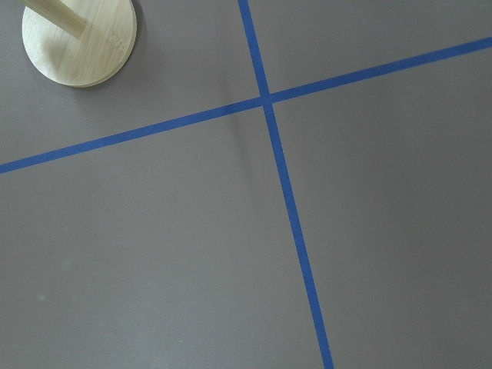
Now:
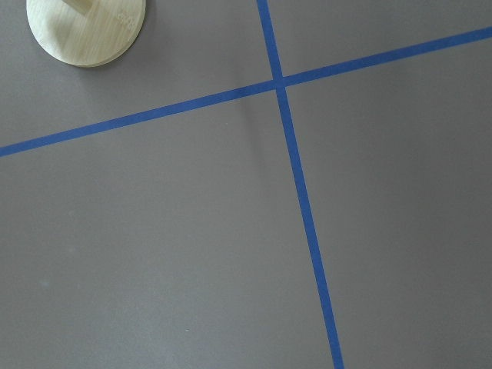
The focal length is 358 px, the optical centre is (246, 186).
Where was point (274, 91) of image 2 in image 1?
[261, 107]
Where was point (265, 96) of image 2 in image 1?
[253, 112]
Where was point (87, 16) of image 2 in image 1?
[80, 39]
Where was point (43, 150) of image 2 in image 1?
[39, 167]
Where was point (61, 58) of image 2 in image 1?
[55, 78]
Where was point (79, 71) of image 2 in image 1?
[73, 91]
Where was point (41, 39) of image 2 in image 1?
[36, 61]
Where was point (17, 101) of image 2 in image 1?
[13, 121]
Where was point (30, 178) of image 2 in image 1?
[26, 195]
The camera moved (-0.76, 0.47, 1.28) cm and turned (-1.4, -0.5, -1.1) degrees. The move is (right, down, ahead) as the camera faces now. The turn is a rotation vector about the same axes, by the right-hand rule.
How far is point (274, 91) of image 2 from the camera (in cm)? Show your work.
In image 1: (261, 107)
Lens distortion: small
Without the rotation = (261, 107) rotated by (1.4, 0.5, 1.1) degrees = (266, 98)
Disparity in x = 266 - 274 = -8 px, too small to triangulate
Depth ≈ 36.1 cm
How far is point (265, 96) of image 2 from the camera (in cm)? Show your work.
In image 1: (253, 112)
Lens distortion: small
Without the rotation = (253, 112) rotated by (1.4, 0.5, 1.1) degrees = (258, 103)
Disparity in x = 258 - 265 = -7 px, too small to triangulate
Depth ≈ 36.2 cm
